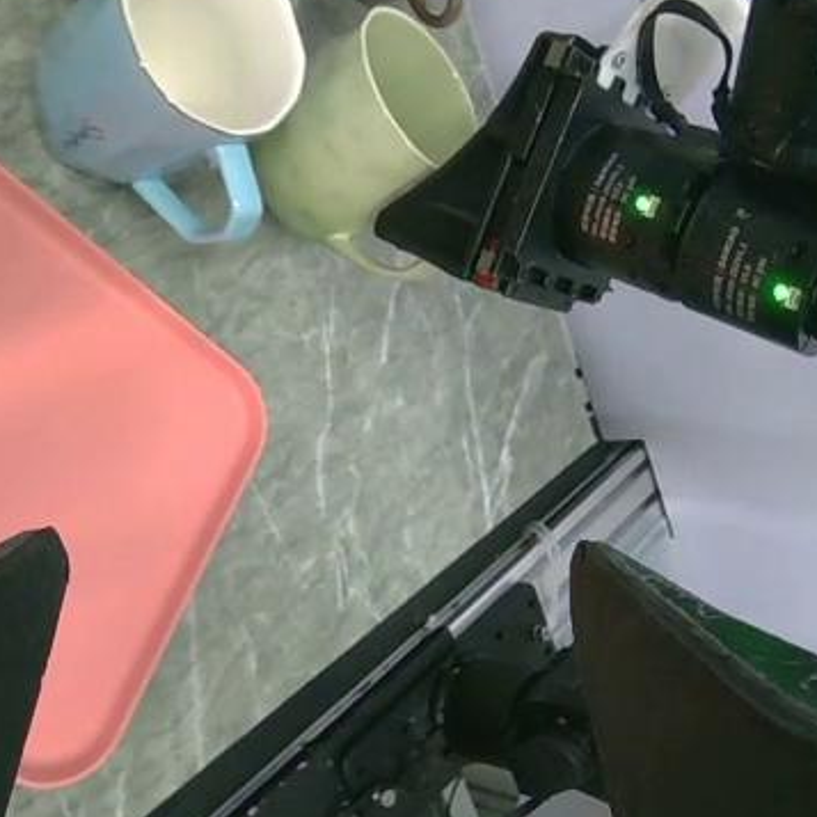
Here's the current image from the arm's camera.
Name the horizontal side of the pale green mug, as seen in the picture, where the gripper is.
Left.
Along the gripper's pointing axis, does a displacement of 10 cm leave the fingertips short of the plane level with the pale green mug? Yes or no?
Yes.
